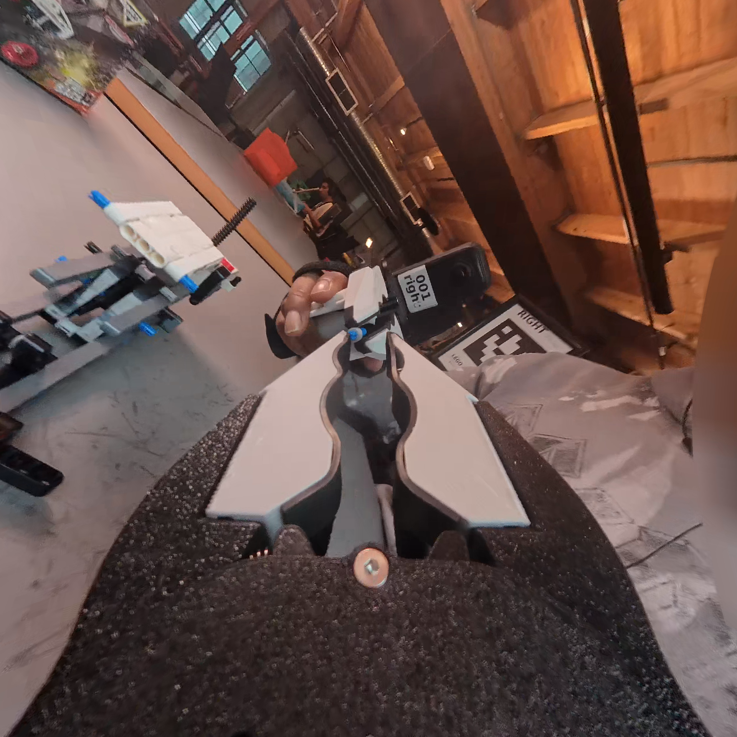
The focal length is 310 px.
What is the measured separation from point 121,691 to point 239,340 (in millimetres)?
328

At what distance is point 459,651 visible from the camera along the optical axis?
0.140ft

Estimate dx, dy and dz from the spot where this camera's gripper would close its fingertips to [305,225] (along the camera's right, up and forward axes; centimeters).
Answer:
(-65.0, 145.3, 302.9)

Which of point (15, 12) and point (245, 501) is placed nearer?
point (245, 501)

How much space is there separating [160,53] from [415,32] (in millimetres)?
2520

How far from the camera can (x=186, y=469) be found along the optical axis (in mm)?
73

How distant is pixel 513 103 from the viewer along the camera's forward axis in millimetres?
3355

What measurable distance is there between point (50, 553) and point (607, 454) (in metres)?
0.367

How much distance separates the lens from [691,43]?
6.714 feet

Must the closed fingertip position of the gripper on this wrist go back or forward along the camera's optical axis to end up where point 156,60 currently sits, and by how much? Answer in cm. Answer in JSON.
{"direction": "forward", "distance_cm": 290.6}

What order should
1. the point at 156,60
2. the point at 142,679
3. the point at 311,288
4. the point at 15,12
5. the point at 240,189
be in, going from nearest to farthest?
1. the point at 142,679
2. the point at 311,288
3. the point at 15,12
4. the point at 240,189
5. the point at 156,60

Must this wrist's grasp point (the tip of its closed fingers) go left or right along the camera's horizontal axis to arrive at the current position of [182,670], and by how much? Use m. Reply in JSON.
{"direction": "left", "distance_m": 0.025}

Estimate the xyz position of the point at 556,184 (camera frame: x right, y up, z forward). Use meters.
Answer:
(2.326, 2.288, 3.835)

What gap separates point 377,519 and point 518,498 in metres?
0.297

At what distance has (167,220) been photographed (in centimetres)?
17.2

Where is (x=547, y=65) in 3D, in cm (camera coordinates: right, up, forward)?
(174.0, 295.1, 301.0)

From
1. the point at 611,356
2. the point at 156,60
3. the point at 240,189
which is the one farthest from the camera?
the point at 611,356

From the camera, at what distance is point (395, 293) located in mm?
274

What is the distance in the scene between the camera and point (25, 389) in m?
0.131

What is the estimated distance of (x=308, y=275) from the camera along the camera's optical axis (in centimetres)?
22.1

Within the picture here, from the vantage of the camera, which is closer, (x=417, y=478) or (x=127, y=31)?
(x=417, y=478)

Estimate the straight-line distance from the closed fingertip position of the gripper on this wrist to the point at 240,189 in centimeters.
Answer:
84.9

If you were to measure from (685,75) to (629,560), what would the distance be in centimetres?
351.0

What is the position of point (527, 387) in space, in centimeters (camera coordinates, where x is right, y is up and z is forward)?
(19.8, -2.4, 38.4)

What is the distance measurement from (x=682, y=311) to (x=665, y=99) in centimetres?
237.3

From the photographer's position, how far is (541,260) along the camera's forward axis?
421.8 centimetres
